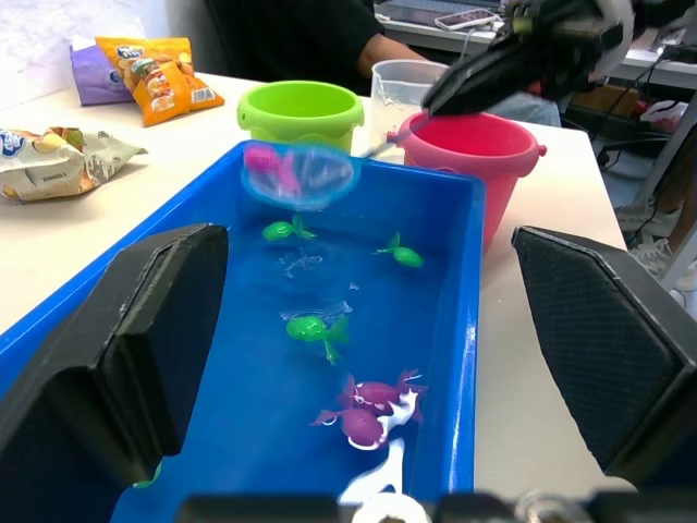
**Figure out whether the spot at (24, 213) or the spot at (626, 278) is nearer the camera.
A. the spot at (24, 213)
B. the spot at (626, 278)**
B.

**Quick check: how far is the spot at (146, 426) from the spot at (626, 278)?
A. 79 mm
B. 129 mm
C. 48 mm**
A.

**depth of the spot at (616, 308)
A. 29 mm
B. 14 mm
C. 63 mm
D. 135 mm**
C.

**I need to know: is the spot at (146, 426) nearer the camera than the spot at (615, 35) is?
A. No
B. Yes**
B.

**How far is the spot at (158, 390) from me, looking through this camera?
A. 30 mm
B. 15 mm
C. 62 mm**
C.

